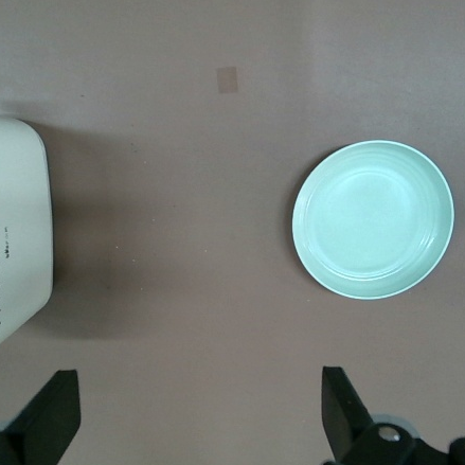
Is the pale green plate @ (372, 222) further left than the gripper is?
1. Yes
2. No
2.
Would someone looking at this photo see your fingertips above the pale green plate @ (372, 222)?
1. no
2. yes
1.
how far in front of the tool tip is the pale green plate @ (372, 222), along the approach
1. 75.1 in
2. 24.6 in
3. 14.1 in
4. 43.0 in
3.
